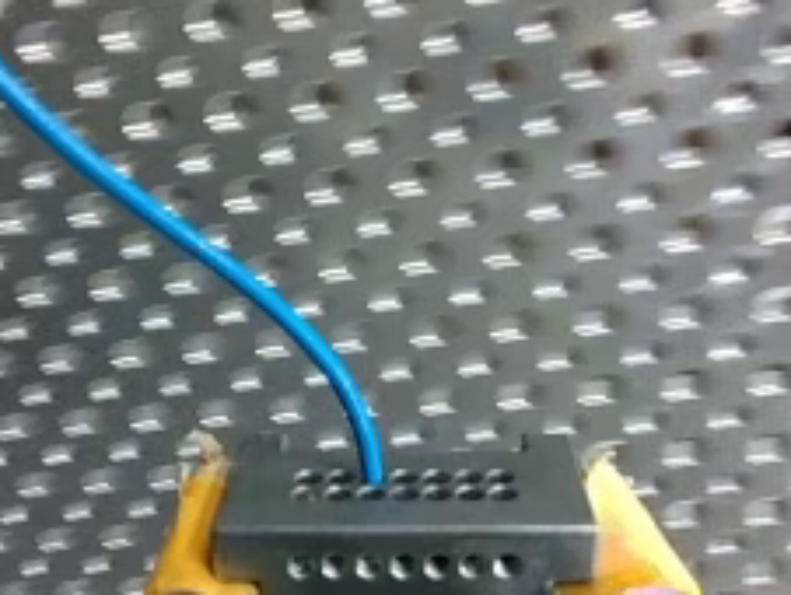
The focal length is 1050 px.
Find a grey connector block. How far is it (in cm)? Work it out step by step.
Position in the image: (449, 540)
Edges: (218, 525), (593, 525)
Apparent size = 593 - 218 = 375 px
True size ~ 4.0 cm
Depth = focal length * true size / apparent size = 1050 * 4.0 / 375 = 11.2 cm
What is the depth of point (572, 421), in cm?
26.9
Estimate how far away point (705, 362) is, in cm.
25.5
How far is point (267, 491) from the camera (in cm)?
12.0
